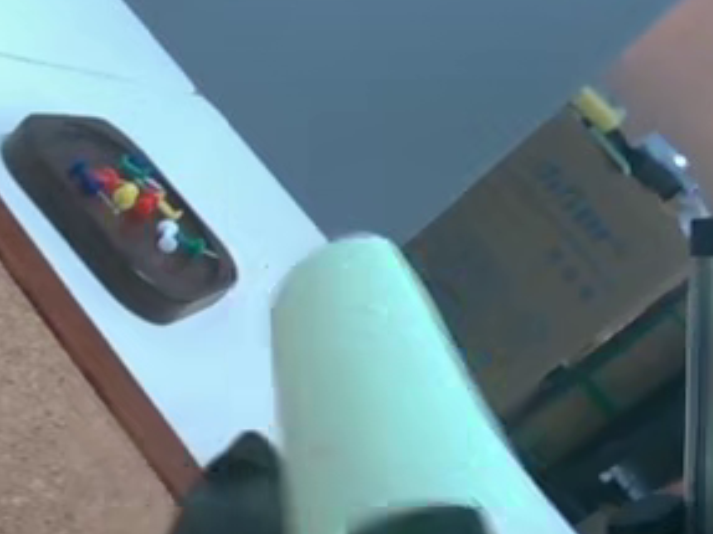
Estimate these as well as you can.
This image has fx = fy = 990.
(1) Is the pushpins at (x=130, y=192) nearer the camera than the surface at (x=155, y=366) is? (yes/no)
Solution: No.
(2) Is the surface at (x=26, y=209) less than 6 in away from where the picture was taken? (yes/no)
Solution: No.
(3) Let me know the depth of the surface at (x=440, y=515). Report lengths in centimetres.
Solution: The camera is 7.8 cm from the surface at (x=440, y=515).
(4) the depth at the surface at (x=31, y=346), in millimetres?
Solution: The depth is 242 mm.
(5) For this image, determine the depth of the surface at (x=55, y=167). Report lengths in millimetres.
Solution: It's about 336 mm away.
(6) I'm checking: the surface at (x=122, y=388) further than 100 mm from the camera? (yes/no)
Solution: Yes.
